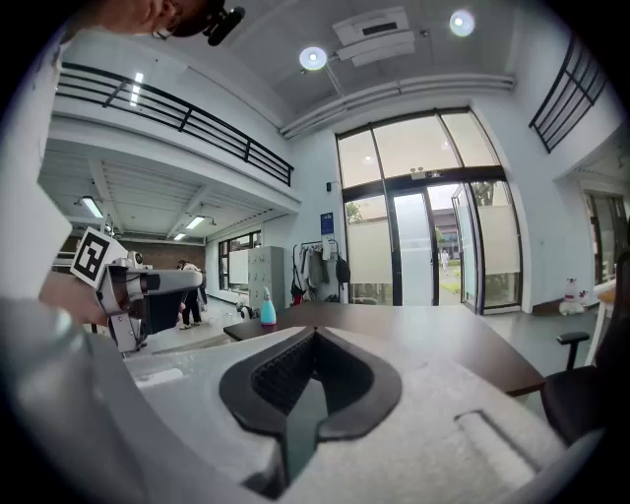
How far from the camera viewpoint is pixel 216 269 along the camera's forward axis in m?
5.355

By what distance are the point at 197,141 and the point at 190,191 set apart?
123.9 cm

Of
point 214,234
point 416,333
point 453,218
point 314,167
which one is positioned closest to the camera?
point 416,333

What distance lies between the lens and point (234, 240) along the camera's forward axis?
16.815 ft

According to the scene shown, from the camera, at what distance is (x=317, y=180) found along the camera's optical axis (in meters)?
3.146

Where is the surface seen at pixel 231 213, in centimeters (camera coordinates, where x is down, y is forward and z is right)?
(-111.5, 358.8, -225.4)

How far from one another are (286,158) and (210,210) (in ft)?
7.685

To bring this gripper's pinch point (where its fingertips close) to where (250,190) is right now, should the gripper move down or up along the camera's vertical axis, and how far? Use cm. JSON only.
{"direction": "up", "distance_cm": 111.9}

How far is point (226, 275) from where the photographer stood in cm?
534.5

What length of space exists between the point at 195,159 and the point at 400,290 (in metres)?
3.797

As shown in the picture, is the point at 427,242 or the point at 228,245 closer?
the point at 427,242

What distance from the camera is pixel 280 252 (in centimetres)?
346.2

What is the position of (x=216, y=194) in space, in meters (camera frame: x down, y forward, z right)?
(-1.206, 2.525, -1.998)

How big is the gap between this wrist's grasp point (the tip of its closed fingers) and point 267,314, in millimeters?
712

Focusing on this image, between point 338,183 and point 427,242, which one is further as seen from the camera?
point 338,183

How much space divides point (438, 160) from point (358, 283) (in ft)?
9.696

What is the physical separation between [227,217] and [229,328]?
408.8 centimetres

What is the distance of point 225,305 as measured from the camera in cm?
451.9

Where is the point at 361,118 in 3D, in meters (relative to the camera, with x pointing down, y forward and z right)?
(-3.182, 2.688, 1.049)

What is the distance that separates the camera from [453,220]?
2287 millimetres

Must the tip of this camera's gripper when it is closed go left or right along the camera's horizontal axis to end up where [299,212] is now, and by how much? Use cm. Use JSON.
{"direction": "left", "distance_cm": 38.3}

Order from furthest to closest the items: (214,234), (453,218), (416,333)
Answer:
(214,234), (453,218), (416,333)

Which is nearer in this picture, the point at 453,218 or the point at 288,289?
the point at 453,218

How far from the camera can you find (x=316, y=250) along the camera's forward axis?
8.696ft

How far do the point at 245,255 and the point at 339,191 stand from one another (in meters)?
3.618

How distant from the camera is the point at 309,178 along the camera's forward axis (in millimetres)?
3250

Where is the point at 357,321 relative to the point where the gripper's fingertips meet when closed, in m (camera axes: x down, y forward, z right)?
(0.298, 0.632, 0.224)
